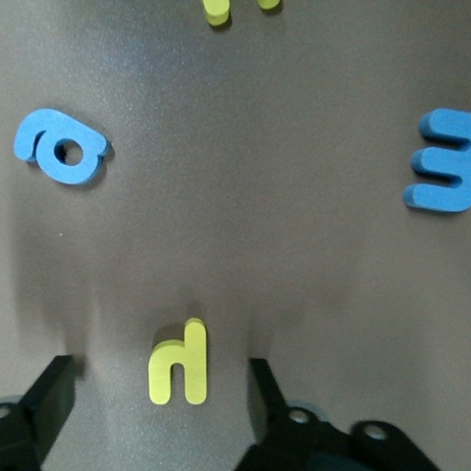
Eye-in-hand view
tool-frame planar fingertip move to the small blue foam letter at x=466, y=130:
114 millimeters to the right, 104 millimeters up
